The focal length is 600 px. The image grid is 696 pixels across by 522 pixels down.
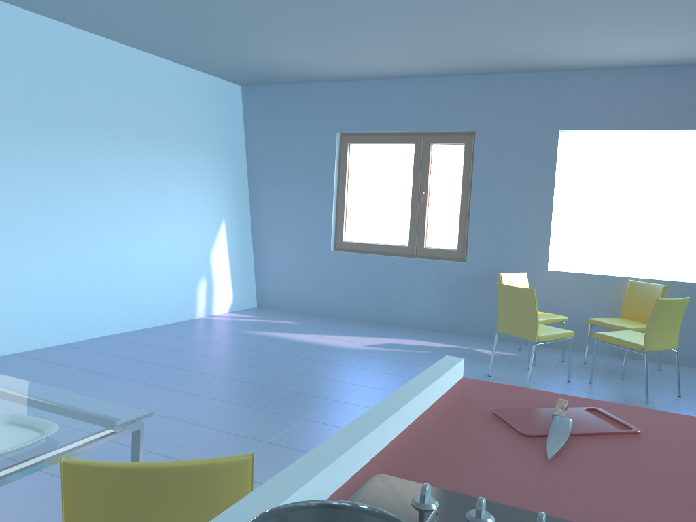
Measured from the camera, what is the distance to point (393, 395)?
1.22m

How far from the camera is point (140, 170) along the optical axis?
5372 mm

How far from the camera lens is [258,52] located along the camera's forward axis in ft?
17.4

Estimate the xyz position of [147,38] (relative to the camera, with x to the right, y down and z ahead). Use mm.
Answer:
(-1676, -1857, 5029)

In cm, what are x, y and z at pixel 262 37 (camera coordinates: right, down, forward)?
(-68, -179, 482)

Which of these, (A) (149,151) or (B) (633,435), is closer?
(B) (633,435)

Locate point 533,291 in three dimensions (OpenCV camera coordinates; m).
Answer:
(1.26, 0.21, 4.11)

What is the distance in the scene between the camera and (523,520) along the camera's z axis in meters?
0.84

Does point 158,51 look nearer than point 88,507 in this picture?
No

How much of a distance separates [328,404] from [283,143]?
377cm

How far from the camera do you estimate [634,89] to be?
5146mm

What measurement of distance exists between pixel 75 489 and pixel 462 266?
5053 millimetres

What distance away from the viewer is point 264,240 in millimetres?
6822

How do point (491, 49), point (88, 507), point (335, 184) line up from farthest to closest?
point (335, 184)
point (491, 49)
point (88, 507)

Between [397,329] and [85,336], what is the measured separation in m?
2.86

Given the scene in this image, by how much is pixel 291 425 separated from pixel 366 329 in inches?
108

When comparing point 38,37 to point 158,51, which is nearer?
point 38,37

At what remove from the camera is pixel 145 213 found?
213 inches

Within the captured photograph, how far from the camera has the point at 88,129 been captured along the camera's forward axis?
488 centimetres

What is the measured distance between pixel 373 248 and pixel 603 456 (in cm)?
525

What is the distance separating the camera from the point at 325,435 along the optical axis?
10.2 ft

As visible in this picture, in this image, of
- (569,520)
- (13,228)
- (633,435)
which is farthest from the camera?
(13,228)

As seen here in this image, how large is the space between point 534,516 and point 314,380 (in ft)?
10.9
